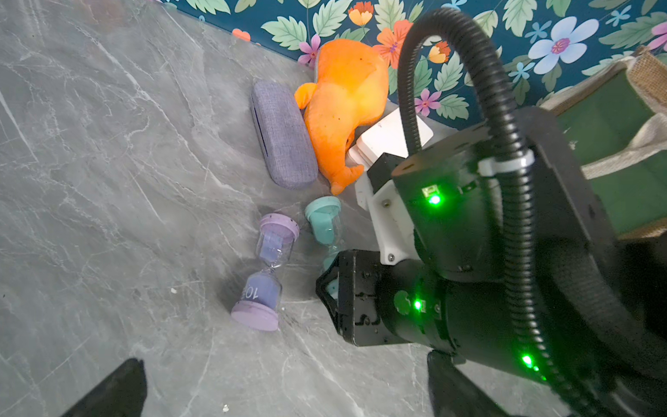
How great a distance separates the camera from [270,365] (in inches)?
10.30

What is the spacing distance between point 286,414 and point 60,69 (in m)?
0.417

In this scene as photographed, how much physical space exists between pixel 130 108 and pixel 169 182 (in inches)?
4.07

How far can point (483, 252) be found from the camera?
0.136m

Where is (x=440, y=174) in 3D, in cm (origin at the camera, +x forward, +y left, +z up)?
(13.1, -4.4, 1.3)

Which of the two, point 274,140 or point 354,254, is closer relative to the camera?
point 354,254

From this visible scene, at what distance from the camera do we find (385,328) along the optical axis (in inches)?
8.59

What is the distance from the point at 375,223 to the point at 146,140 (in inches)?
10.48

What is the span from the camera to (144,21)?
0.374 metres

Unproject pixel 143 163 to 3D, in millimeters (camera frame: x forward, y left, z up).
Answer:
(286, 205, 46)

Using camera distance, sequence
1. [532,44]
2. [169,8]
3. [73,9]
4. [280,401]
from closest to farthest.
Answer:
[280,401]
[73,9]
[169,8]
[532,44]

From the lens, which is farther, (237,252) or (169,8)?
(169,8)

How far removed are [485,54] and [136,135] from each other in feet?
1.096

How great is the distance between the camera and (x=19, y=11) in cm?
29.3

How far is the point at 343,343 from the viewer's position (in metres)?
0.306

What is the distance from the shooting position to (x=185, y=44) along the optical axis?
390mm

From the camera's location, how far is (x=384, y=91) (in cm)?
43.6

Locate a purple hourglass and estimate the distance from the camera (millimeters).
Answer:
(265, 270), 284 millimeters
